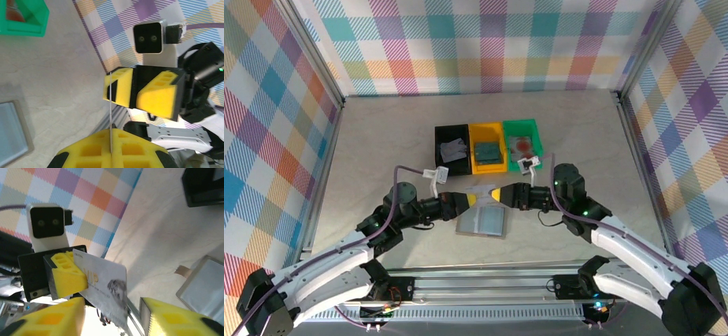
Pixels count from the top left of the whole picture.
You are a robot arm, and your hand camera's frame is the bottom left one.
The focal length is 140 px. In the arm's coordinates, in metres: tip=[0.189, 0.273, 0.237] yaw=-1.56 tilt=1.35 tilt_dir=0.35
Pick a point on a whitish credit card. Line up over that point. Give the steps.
Whitish credit card: pixel (105, 281)
Going straight down, the gripper lands at: (122, 306)
Error right in the picture ~ -0.009 m
Error up in the picture ~ 0.021 m
Picture right, in the arm's axes = (cos(yaw), sin(yaw)) = (cos(-1.56), sin(-1.56)) = (0.011, -1.000)
Picture up, in the arm's axes = (-sin(yaw), cos(yaw)) = (1.000, 0.011)
Move = error right * picture right + error up * picture up = -0.009 * (0.011, -1.000) + 0.021 * (1.000, 0.011) = (0.021, 0.009) m
Goal = tip + move = (0.189, 0.273) + (0.021, 0.009) = (0.210, 0.282) m
Length of the move = sqrt(0.021**2 + 0.009**2) = 0.023 m
Lined up before the move (within 0.02 m)? 0.023 >= 0.02, so no
